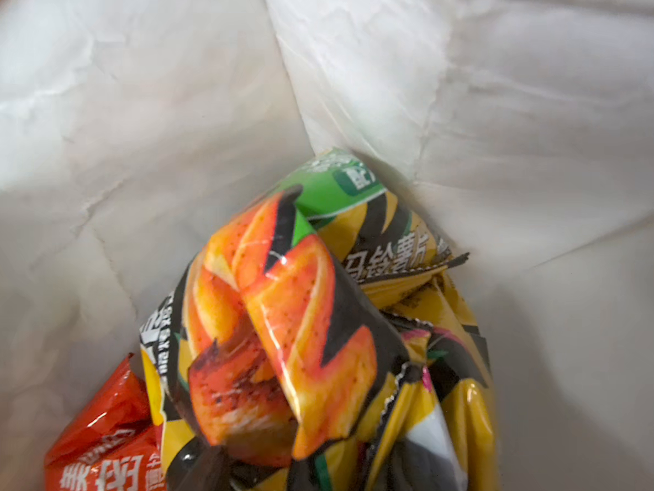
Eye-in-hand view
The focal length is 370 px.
> If I want the fingers aimed exactly at the red crisp packet located at <105, 489>, how do I shift them without going forward (centimetres)? No need to be exact. Tell me briefly.
Shift 7 cm left and 4 cm down.
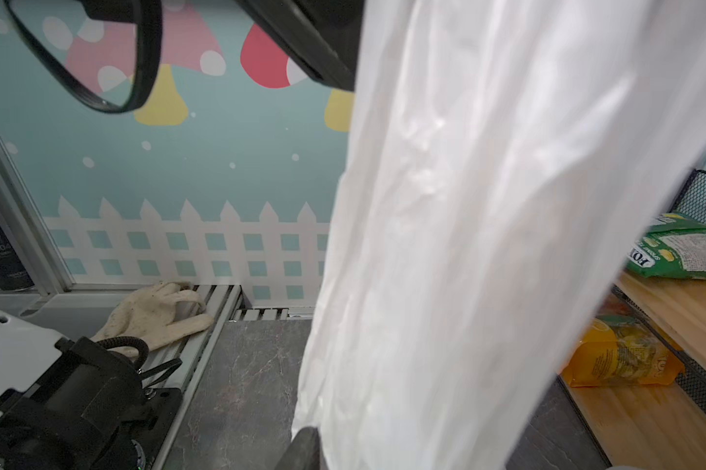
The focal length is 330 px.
> If I want the fingers aimed exactly at the white bag located at <542, 101>, how do I shift them without going forward (centimetres)? No need to be exact. Tell me briefly.
Shift 2 cm right and 9 cm up.
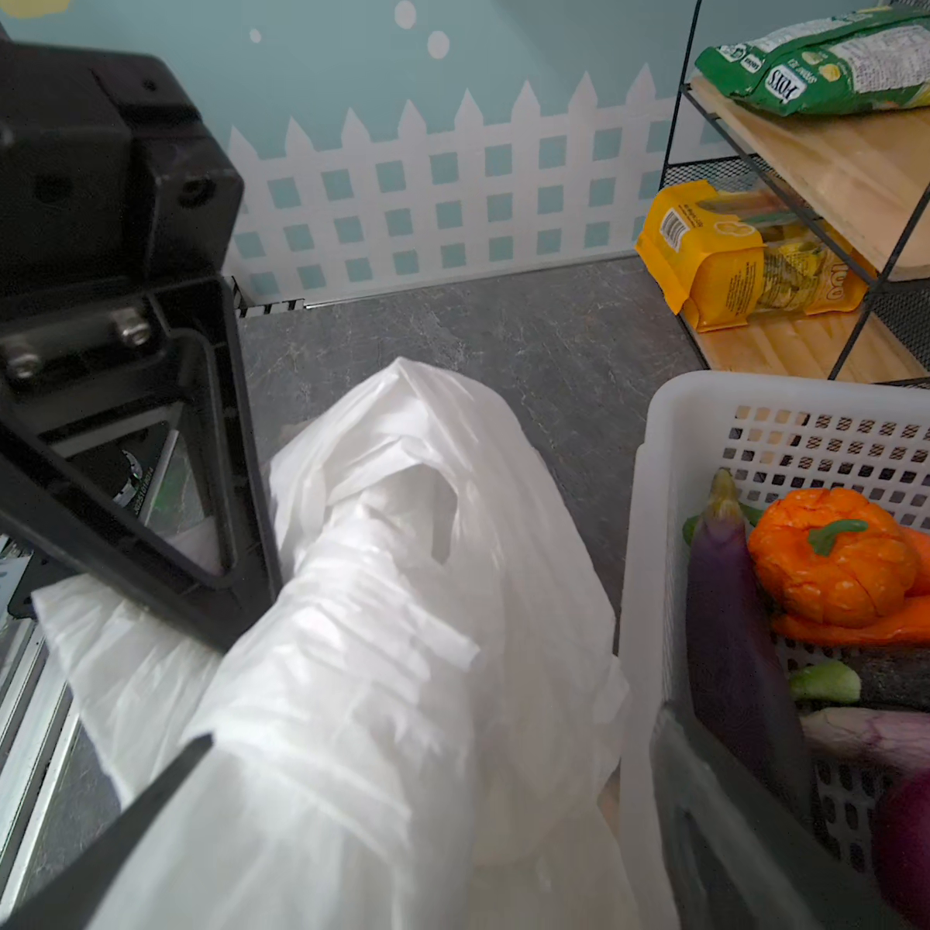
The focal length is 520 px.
> If I want the fingers aimed exactly at the white bag located at <405, 486>, how do I shift them without going forward (centimetres)? No need to be exact. Tell me briefly.
Shift 1 cm left and 3 cm up.
